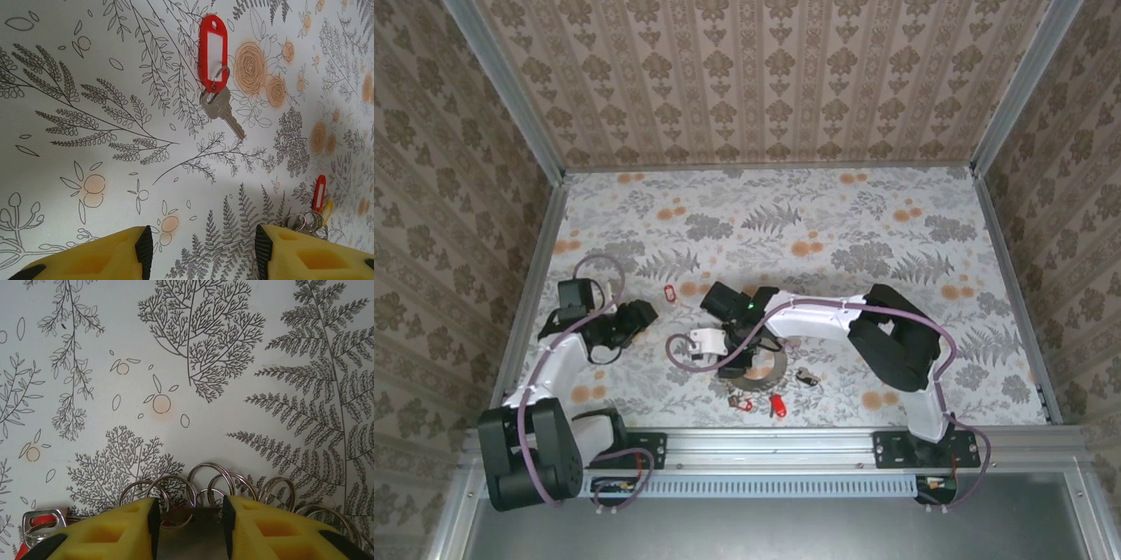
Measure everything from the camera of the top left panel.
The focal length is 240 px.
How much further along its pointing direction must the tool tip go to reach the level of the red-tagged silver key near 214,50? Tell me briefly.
The approach-axis offset between the TCP and the red-tagged silver key near 214,50 is 9.9 centimetres.

